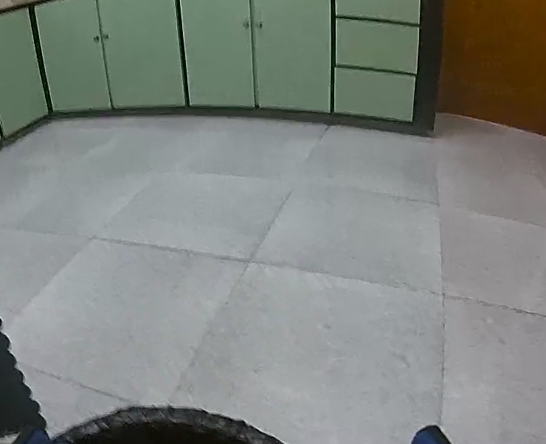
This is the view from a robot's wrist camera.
distance from camera to the spot at pixel (x=48, y=225) - 1.3 m
the spot at pixel (x=451, y=273) vs the spot at pixel (x=164, y=46) closest - the spot at pixel (x=451, y=273)
nearer item, the spot at pixel (x=380, y=431) vs the spot at pixel (x=424, y=209) - the spot at pixel (x=380, y=431)
straight-line distance the spot at pixel (x=48, y=225) to the spot at pixel (x=451, y=273) - 1.2 m
